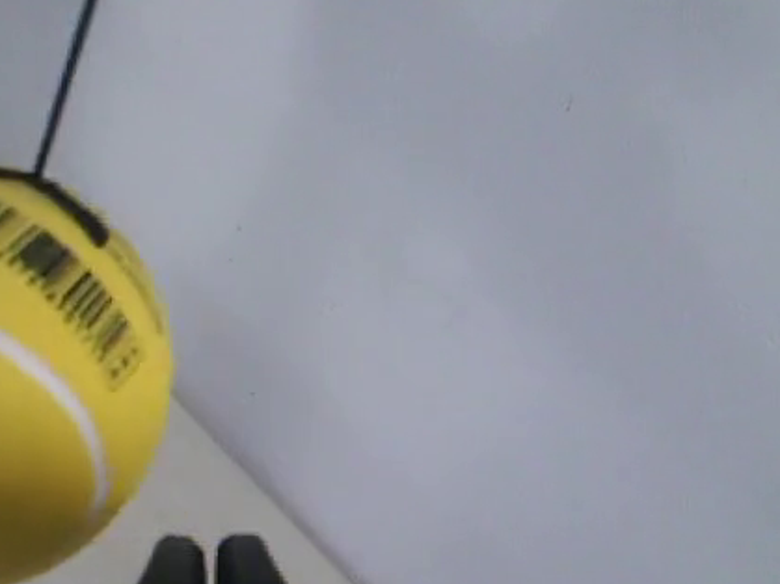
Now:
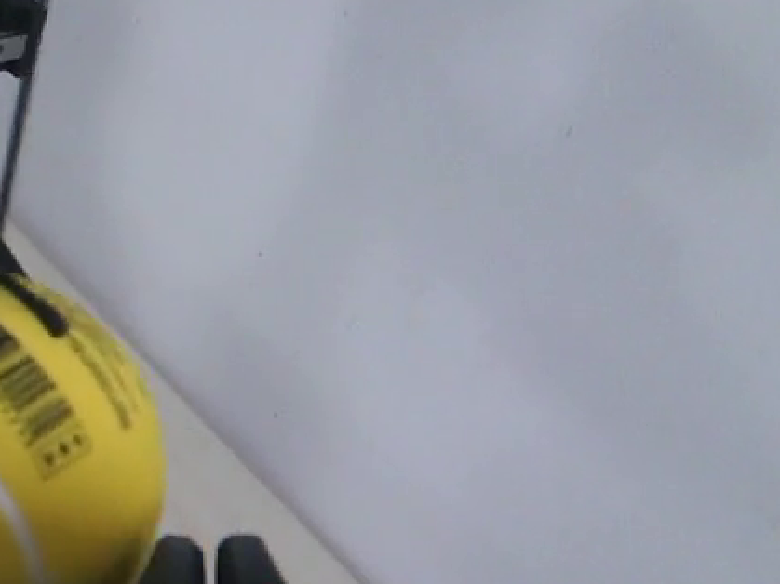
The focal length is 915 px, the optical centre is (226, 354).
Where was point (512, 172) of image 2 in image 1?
[510, 147]
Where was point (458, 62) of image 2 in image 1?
[455, 31]
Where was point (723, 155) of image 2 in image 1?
[733, 134]
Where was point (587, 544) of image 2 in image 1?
[577, 532]
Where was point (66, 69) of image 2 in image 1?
[34, 30]
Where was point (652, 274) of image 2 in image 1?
[654, 256]
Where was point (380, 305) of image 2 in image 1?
[366, 285]
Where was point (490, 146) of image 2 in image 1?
[487, 120]
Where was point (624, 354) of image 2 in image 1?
[622, 339]
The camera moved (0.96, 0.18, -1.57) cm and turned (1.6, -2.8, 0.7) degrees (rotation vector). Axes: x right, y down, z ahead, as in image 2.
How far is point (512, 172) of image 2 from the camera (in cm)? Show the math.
In image 1: (510, 147)
Lens distortion: small
Without the rotation = (510, 147) rotated by (-1.6, 2.8, -0.7) degrees = (555, 167)
Disparity in x = 555 − 512 = 43 px
Pixels from centre = 555 − 226 = 329 px
Depth = (focal length × move right − pixels from centre × move ahead) / disparity = (915 × 0.96 − 329 × (-1.57)) / 43 = (878.4 − (-516.53)) / 43 = 1394.93 / 43 = 32.4 cm
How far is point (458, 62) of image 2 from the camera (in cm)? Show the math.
In image 1: (455, 31)
Lens distortion: small
Without the rotation = (455, 31) rotated by (-1.6, 2.8, -0.7) degrees = (497, 52)
Disparity in x = 497 − 458 = 39 px
Pixels from centre = 497 − 226 = 271 px
Depth = (focal length × move right − pixels from centre × move ahead) / disparity = (915 × 0.96 − 271 × (-1.57)) / 39 = (878.4 − (-425.47)) / 39 = 1303.87 / 39 = 33.4 cm
